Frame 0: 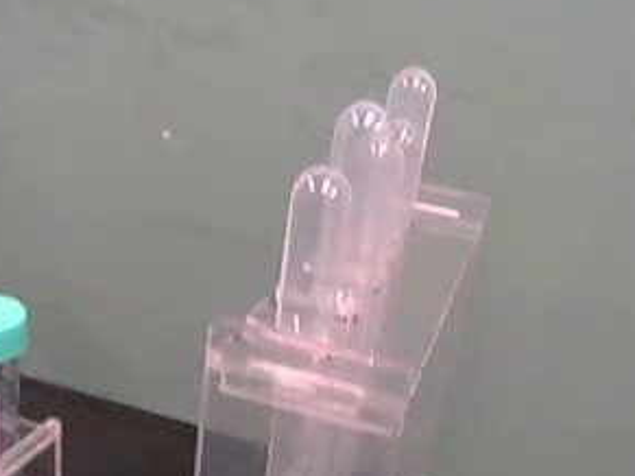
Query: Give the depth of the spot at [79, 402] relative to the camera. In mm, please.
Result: 490 millimeters
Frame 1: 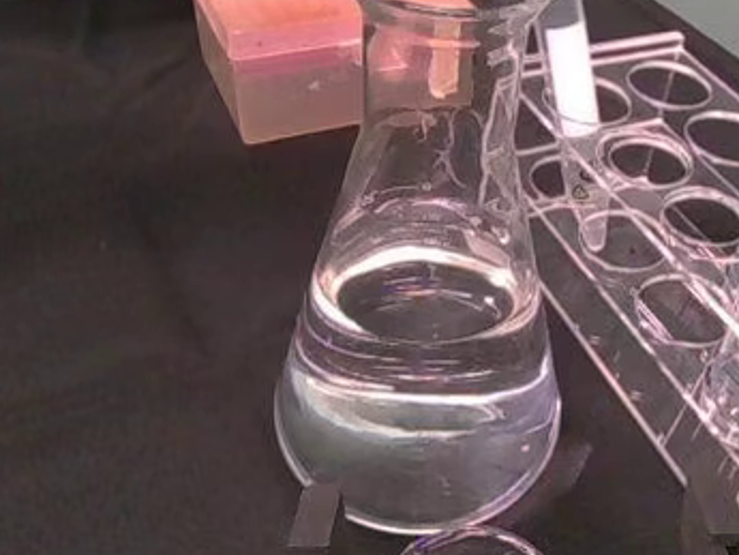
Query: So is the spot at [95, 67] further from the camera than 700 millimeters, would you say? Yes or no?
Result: no
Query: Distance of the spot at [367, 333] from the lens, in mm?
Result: 211 millimeters
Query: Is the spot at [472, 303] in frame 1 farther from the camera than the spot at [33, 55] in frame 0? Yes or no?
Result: no
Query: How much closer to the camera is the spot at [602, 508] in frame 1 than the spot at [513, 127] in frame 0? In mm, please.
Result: 502 millimeters
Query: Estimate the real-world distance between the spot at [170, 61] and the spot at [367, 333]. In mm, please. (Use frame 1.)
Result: 260 millimeters
